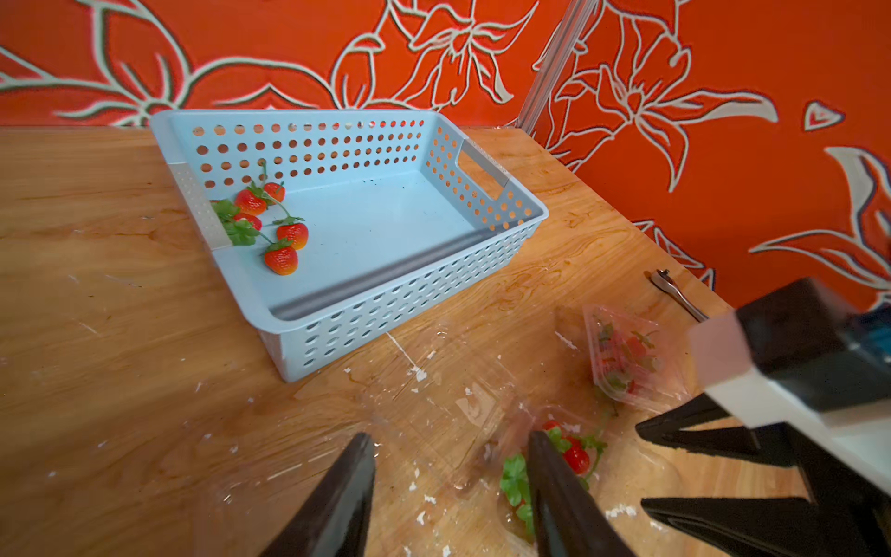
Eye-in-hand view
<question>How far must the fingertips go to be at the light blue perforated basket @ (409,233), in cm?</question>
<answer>The gap is 28.5 centimetres.</answer>
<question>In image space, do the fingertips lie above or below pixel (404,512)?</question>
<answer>The fingertips appear above pixel (404,512) in the frame.</answer>
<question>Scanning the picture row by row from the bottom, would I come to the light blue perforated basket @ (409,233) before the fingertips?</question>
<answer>No.</answer>
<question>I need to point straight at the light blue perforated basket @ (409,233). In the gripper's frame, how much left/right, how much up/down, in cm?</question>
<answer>Move the gripper 4.7 centimetres left and 4.1 centimetres down.</answer>
